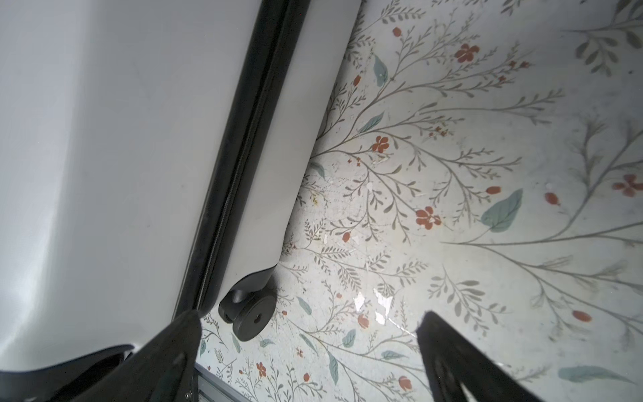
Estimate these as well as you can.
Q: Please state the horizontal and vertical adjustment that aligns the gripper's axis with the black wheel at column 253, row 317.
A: left 3 inches, down 6 inches
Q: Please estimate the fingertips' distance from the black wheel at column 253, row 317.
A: ~8 inches
